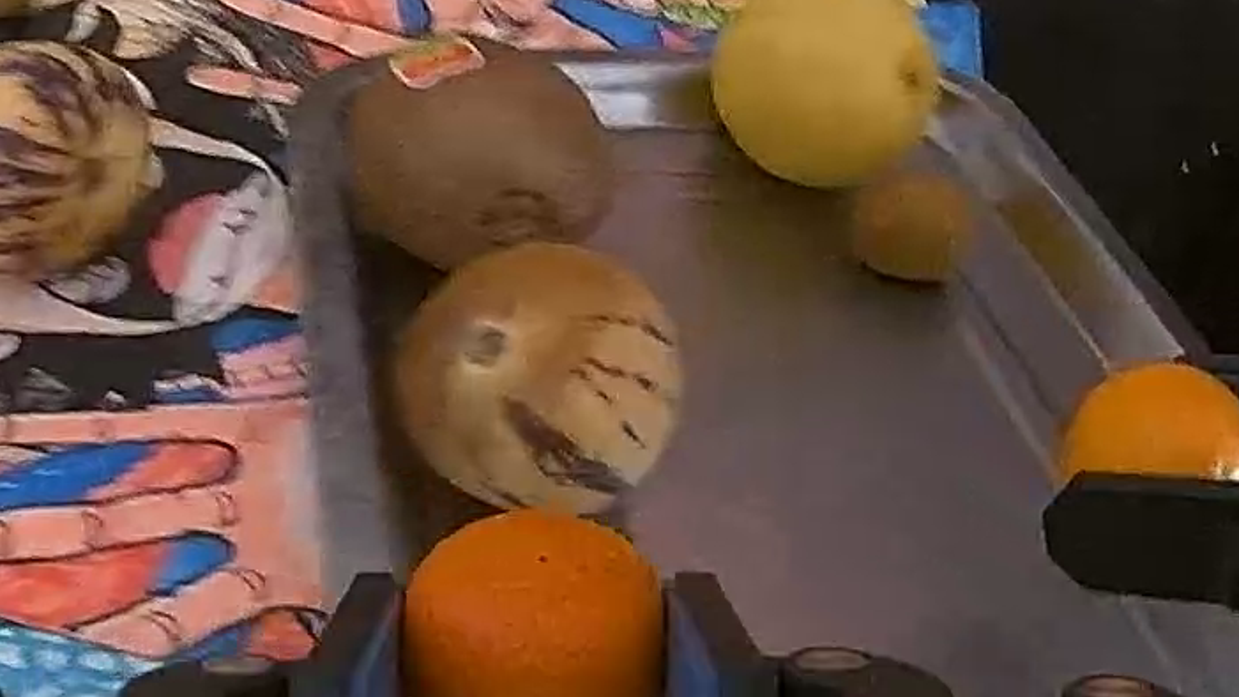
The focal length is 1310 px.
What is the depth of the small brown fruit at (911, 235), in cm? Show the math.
Real span ≈ 2.7 cm
Edges: (911, 168), (911, 282)
Span in the image = 282 - 168 = 114 px
Depth = focal length * real span / span in the image = 1310 * 2.7 / 114 = 31.0 cm
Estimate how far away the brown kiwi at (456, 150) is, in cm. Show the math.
Real span ≈ 5.3 cm
Edges: (351, 175), (595, 119)
Span in the image = sqrt((595 - 351)^2 + (175 - 119)^2) = 250 px
Depth = focal length * real span / span in the image = 1310 * 5.3 / 250 = 27.8 cm
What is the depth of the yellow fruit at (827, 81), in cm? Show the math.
Real span ≈ 5.6 cm
Edges: (717, 41), (928, 118)
Span in the image = sqrt((928 - 717)^2 + (118 - 41)^2) = 225 px
Depth = focal length * real span / span in the image = 1310 * 5.6 / 225 = 32.6 cm
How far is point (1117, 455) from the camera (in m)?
0.189
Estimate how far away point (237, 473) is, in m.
0.237
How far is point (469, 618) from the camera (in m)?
0.140
